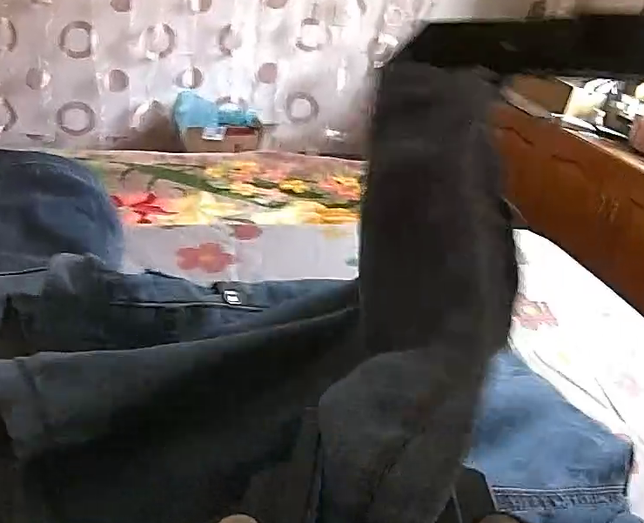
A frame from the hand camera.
| the spot at pixel <327, 164> depth | 1.57 metres |
| viewer distance to the spot at pixel <210, 198> | 1.27 metres |
| which farther the spot at pixel <269, 506> vs the spot at pixel <326, 120> | the spot at pixel <326, 120> |
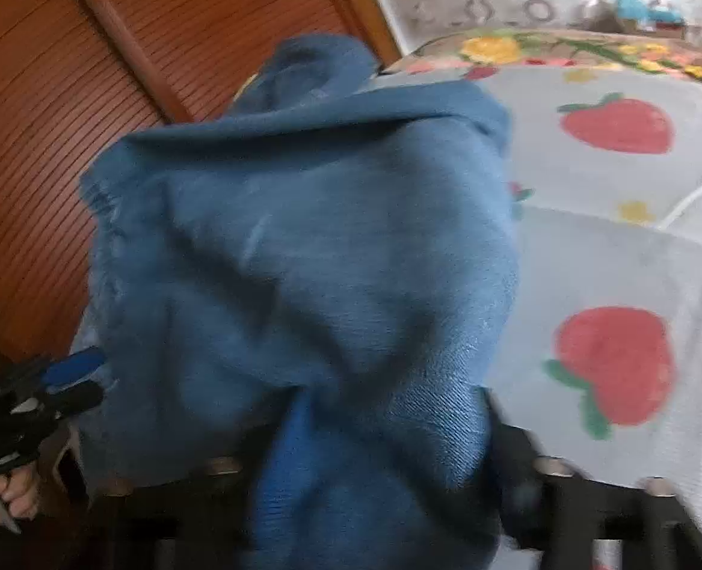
| the spot at pixel <607, 291> depth | 0.12 metres |
| viewer distance to the spot at pixel <512, 559> | 0.08 metres |
| which farther the spot at pixel <304, 39> vs the spot at pixel <504, 49> | the spot at pixel <504, 49> |
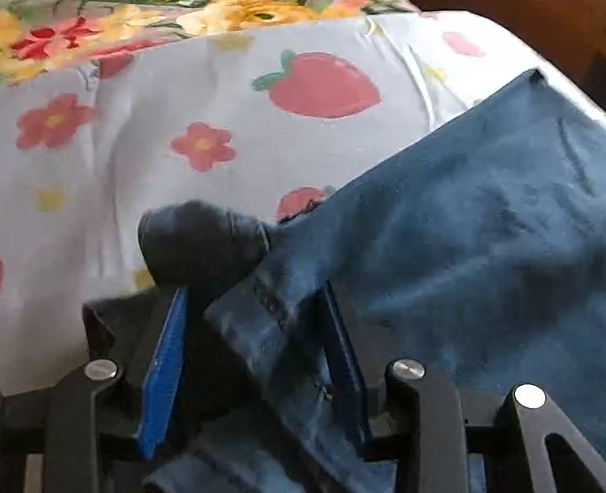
| the spot at pixel <121, 64> depth | 0.25 metres |
| viewer distance to the spot at pixel <444, 237> | 0.14 metres |
| which farther the spot at pixel <376, 187> vs the spot at pixel <12, 250> | the spot at pixel <12, 250> |
